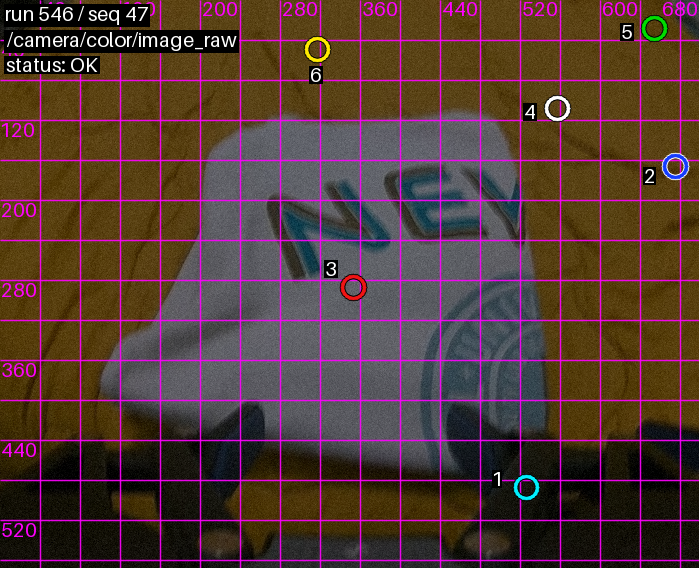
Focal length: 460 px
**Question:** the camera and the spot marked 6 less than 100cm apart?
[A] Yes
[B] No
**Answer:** A

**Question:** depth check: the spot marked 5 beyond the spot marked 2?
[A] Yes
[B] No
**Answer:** A

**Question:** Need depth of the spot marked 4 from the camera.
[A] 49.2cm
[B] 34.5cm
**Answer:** A

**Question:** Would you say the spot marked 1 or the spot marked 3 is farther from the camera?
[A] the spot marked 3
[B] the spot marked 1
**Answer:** A

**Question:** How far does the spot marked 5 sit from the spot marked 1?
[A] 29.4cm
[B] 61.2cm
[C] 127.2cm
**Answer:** C

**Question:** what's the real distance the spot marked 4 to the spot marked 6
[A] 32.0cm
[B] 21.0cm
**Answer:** A

